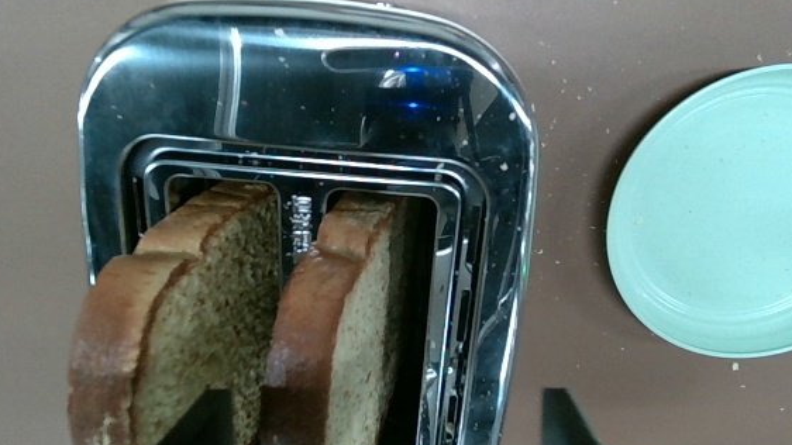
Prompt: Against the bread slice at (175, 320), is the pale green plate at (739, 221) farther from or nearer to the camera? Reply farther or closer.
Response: farther

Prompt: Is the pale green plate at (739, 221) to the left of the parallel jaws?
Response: no

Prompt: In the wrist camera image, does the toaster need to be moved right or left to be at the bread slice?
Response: left

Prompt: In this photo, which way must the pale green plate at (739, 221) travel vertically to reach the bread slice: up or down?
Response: down

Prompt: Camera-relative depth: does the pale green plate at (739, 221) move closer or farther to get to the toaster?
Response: closer

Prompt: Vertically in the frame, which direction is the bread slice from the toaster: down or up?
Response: down

